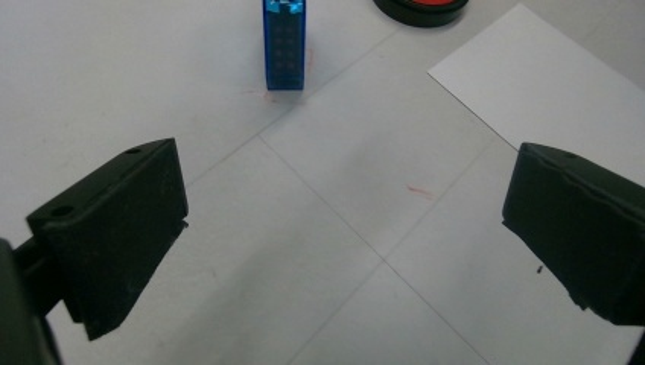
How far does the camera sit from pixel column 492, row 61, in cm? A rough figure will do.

21 centimeters.

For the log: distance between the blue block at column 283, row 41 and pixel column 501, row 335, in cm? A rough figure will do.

17 centimeters.

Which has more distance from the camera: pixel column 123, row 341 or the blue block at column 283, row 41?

The blue block at column 283, row 41.

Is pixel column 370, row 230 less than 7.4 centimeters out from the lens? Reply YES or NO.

NO.

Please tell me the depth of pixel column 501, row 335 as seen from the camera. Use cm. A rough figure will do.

15 centimeters.

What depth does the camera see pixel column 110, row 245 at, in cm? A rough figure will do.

6 centimeters.

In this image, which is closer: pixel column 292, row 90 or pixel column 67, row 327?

Pixel column 67, row 327.

